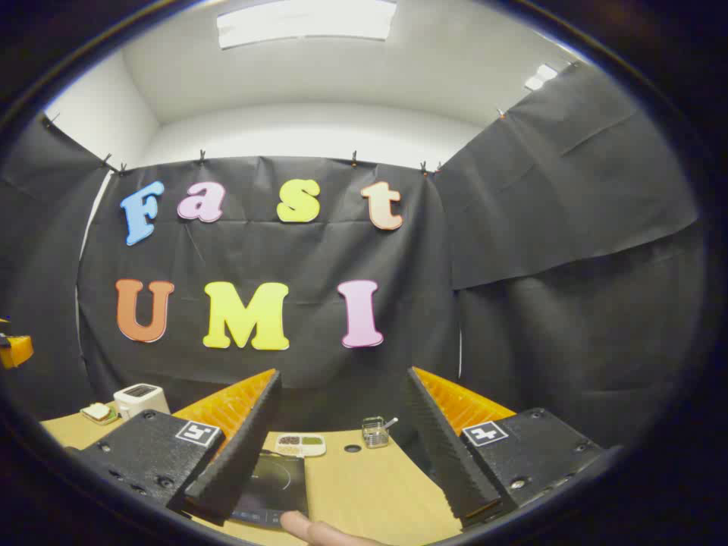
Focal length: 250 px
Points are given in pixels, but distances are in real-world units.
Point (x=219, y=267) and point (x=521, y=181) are 1.267 meters apart.
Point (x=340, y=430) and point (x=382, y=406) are 0.217 meters apart.
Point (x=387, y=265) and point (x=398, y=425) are 0.819 meters apart.
